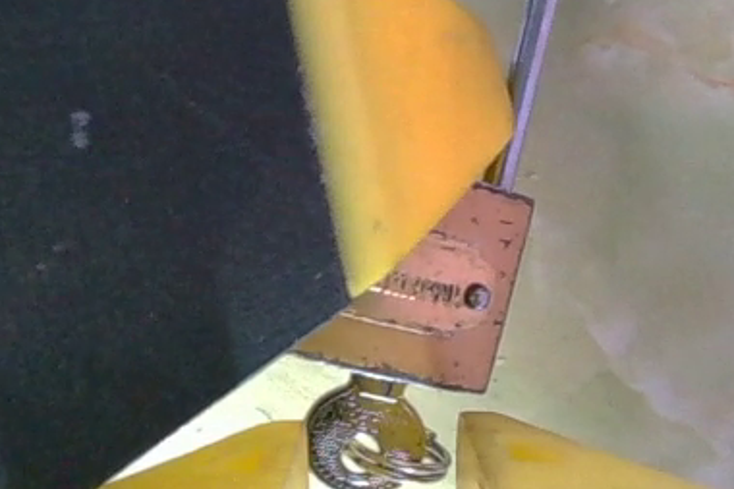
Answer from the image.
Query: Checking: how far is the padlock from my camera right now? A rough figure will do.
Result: About 9 centimetres.
